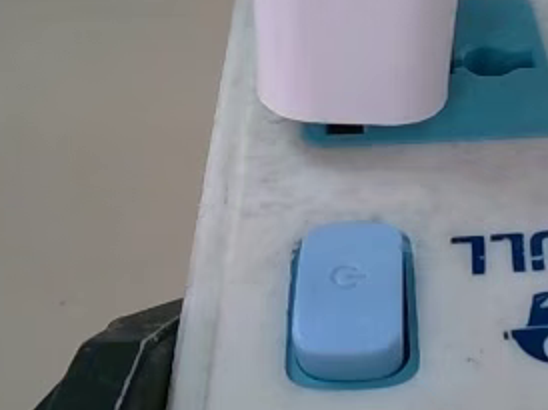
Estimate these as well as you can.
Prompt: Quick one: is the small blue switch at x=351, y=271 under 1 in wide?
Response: yes

